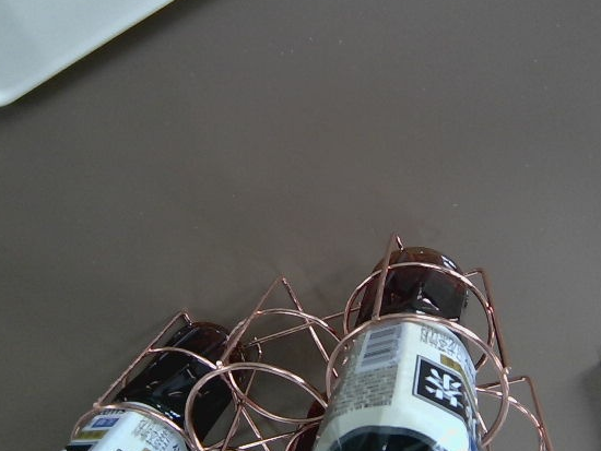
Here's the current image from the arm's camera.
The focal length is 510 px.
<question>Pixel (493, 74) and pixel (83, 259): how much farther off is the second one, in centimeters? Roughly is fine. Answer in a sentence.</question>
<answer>The depth gap between pixel (493, 74) and the farther pixel (83, 259) is 7 centimetres.</answer>
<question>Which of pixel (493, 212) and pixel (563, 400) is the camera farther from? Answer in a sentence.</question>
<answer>Of pixel (493, 212) and pixel (563, 400), the camera is farther from pixel (563, 400).</answer>
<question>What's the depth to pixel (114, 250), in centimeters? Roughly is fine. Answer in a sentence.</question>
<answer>The depth at pixel (114, 250) is 38 centimetres.</answer>
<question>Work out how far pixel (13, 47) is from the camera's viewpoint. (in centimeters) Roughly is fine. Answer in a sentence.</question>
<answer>Relative to the camera, pixel (13, 47) sits at a depth of 33 centimetres.</answer>
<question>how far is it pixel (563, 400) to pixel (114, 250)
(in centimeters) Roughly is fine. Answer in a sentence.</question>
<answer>The direct distance between pixel (563, 400) and pixel (114, 250) works out to 37 centimetres.</answer>
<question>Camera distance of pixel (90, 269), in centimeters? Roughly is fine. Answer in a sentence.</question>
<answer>Pixel (90, 269) is at a depth of 39 centimetres.</answer>
